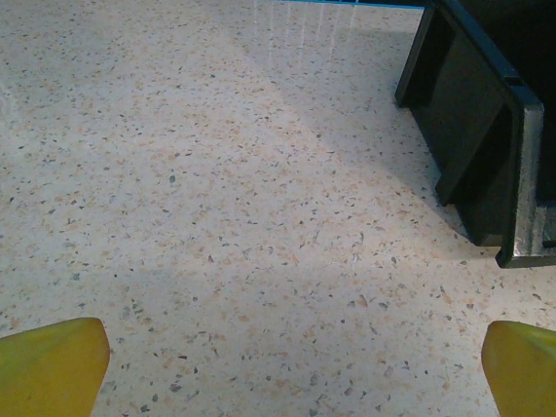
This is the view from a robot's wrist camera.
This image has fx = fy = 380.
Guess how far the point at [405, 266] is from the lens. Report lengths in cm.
18.6 cm

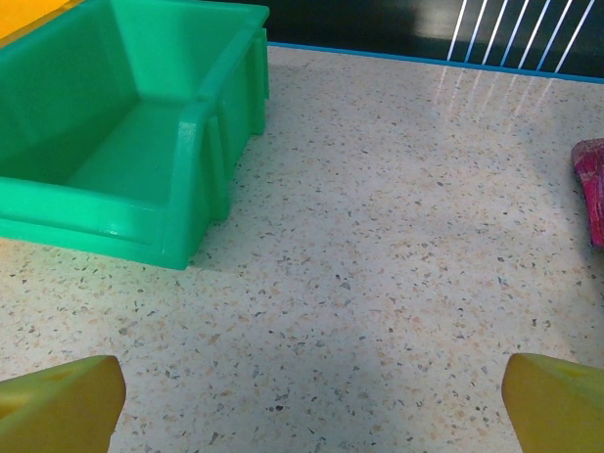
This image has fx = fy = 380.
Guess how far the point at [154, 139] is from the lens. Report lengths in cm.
27.7 cm

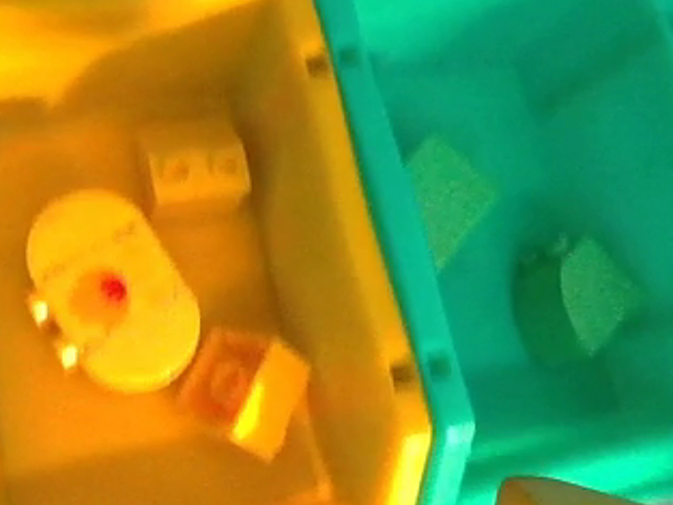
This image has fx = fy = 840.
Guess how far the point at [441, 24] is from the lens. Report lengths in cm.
29.1 cm

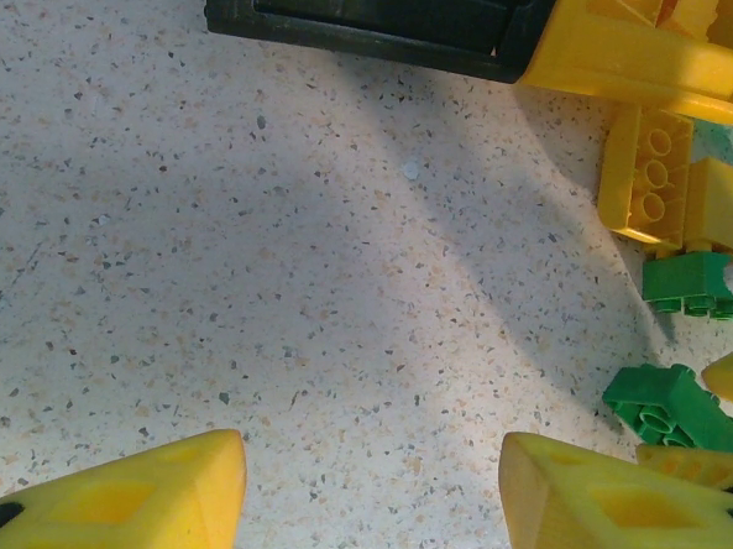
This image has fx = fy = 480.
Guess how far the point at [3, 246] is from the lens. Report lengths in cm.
15.7 cm

